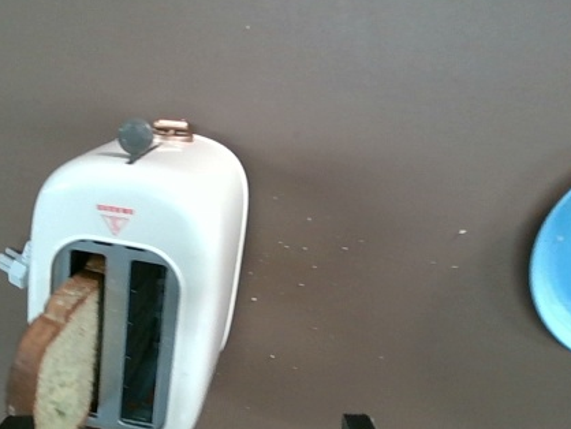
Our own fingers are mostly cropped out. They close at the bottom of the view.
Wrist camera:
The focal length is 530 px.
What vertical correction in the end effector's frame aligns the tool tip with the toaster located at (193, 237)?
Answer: It's 0.041 m up.
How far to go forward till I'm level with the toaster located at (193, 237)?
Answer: About 0.172 m, forward only.
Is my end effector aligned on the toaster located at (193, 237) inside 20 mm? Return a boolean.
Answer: false
